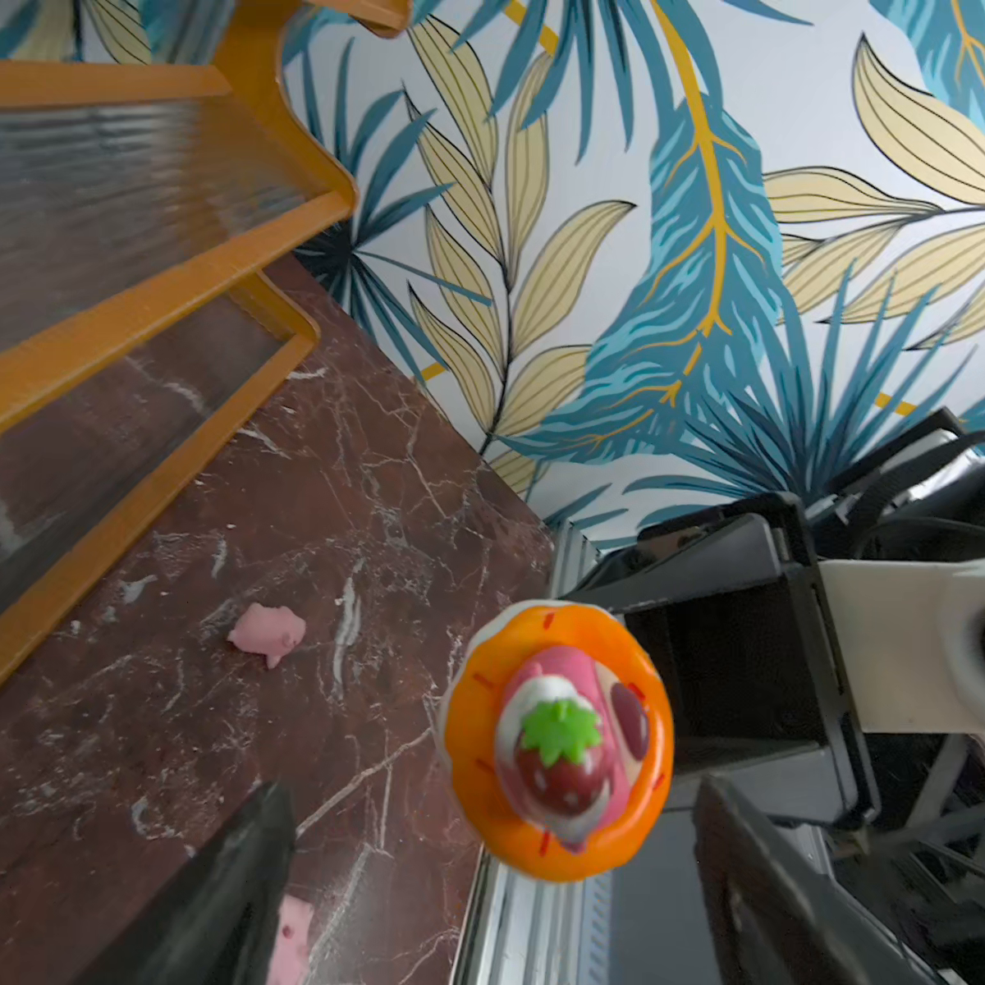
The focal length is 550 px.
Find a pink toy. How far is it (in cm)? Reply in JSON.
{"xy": [271, 630], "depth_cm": 37.3}
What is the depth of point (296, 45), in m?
0.642
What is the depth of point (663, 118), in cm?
59.2
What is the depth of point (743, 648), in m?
0.186
